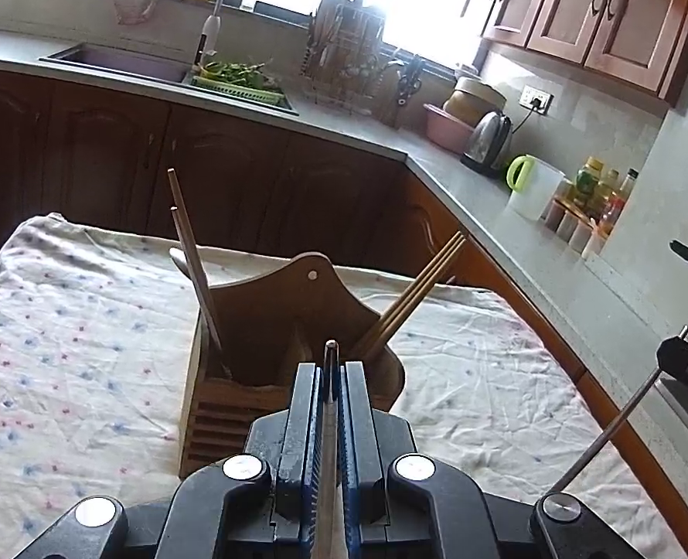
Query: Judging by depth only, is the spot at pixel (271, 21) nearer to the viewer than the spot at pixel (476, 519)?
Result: Nope.
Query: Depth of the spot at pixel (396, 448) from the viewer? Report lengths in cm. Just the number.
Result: 9
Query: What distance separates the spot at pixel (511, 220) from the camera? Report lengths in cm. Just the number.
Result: 118
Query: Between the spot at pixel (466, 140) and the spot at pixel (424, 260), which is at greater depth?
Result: spot at pixel (466, 140)
